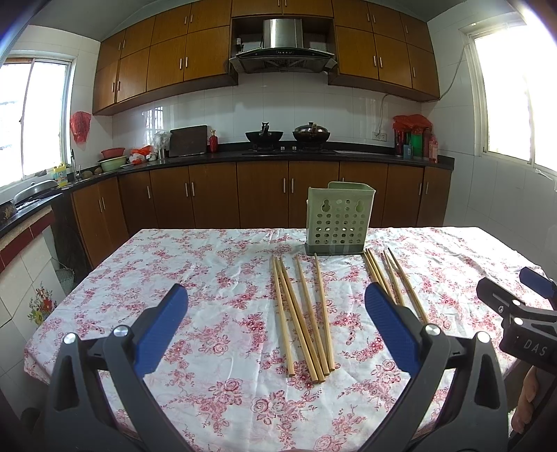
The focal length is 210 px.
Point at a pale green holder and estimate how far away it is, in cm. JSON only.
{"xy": [339, 209], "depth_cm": 39.3}
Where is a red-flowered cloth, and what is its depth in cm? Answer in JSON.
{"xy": [221, 383], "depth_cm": 17.5}
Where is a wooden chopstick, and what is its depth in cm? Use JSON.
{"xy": [277, 284], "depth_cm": 33.6}
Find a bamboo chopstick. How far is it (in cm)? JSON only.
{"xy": [300, 270], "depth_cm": 37.3}
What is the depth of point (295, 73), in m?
1.658
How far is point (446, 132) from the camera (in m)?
1.404
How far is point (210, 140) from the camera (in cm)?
183.6
